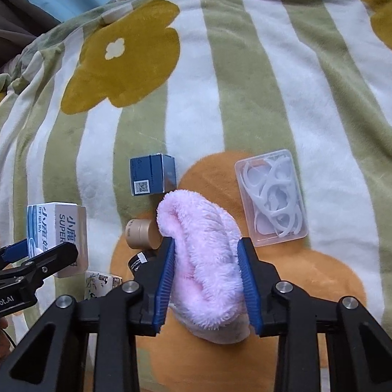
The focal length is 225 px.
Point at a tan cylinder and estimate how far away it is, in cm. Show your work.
Position in the image: (141, 233)
Edges: (142, 219), (144, 250)
Size in the image = sqrt((144 - 142)^2 + (250 - 219)^2) = 31 px
Real size ≈ 3.3 cm
Distance from the camera = focal length * real size / size in the image = 225 * 3.3 / 31 = 24.0 cm
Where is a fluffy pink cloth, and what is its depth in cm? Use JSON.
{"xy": [205, 260], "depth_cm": 11.0}
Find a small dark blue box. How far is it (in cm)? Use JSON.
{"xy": [152, 174], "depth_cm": 20.8}
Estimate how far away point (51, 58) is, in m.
0.382
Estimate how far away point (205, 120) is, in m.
0.243
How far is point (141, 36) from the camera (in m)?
0.307
